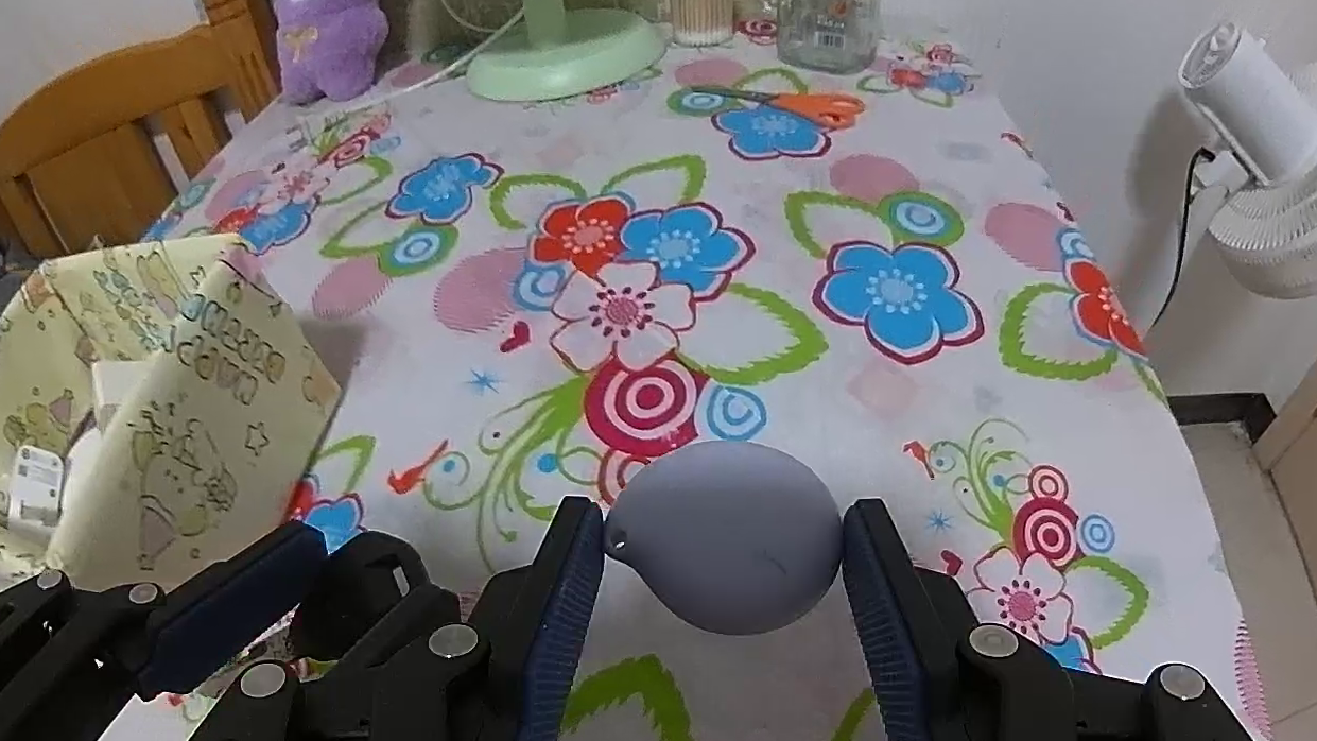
Does the grey bulb at <729, 532> measure less than 3 centimeters from side to side?
Answer:
nope
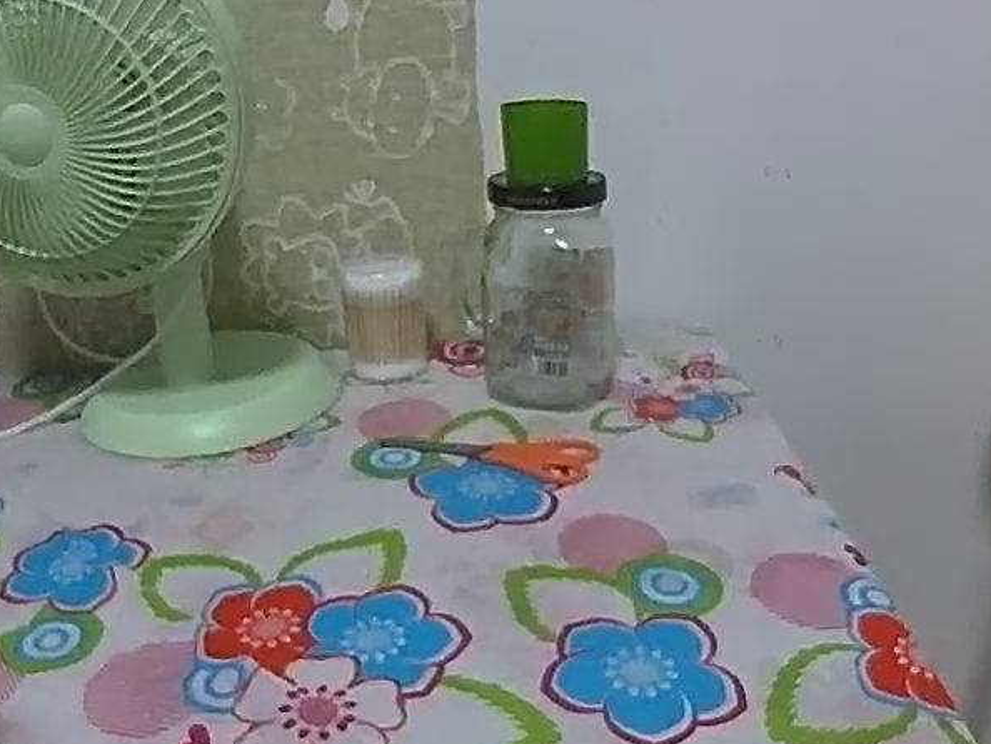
Does the jar at <553, 341> measure less than 10 centimeters from side to side?
Answer:
yep
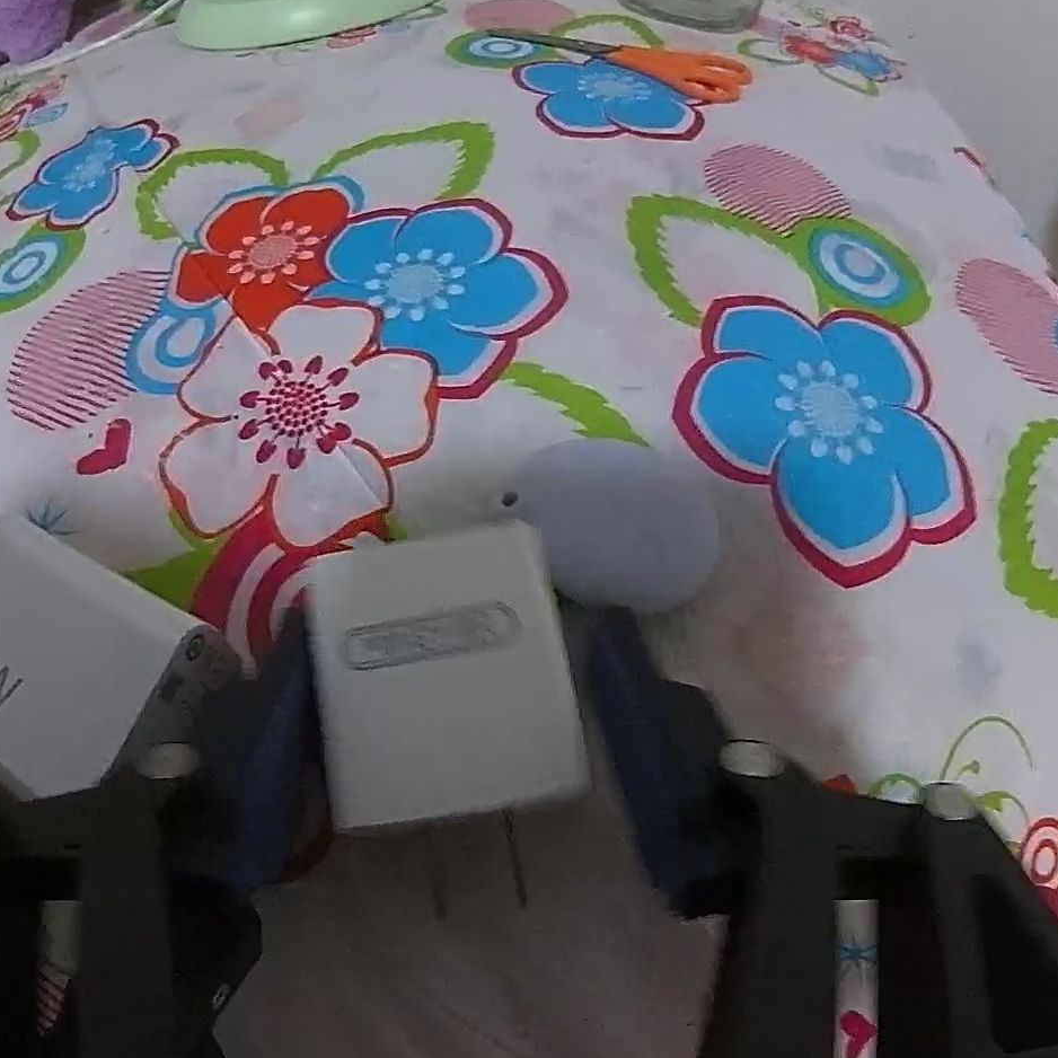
Does the white MINGYI charger at <446, 685> measure less than 8 centimeters from side to side?
Answer:
yep
